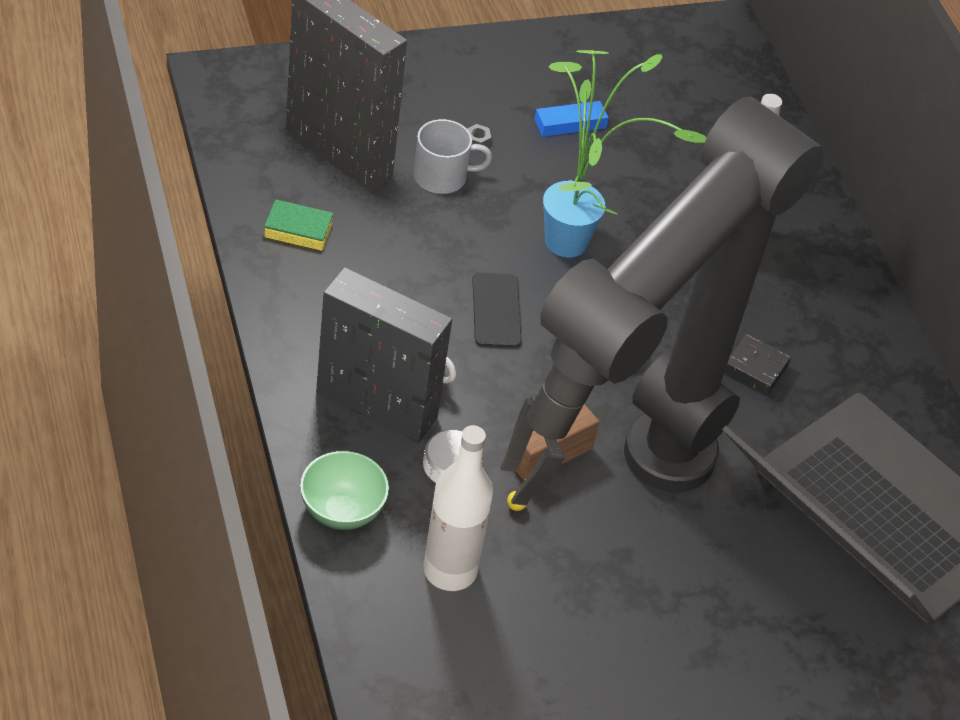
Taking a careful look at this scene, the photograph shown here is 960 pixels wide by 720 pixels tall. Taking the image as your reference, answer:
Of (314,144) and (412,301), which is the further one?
(314,144)

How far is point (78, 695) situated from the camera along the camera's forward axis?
140.98 inches

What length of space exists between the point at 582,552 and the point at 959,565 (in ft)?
1.78

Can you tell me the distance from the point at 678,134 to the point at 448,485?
64.5 cm

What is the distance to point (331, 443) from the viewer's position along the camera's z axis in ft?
9.50

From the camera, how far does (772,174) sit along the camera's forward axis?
2.43 m

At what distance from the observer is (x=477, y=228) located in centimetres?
320.7

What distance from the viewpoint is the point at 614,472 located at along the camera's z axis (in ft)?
9.57

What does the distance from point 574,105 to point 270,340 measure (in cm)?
72.6

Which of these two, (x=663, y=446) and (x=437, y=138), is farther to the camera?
(x=437, y=138)

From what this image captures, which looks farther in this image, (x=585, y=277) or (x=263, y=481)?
(x=263, y=481)

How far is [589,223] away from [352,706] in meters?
0.90

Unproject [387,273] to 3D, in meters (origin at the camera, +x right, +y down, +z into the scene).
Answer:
(-0.144, -0.135, 3.122)

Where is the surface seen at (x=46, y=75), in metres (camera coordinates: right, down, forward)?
(-0.999, -0.655, 4.606)

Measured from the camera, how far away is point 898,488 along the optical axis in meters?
2.94

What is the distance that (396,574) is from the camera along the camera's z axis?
276.1 centimetres

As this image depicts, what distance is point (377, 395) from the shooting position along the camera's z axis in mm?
2883
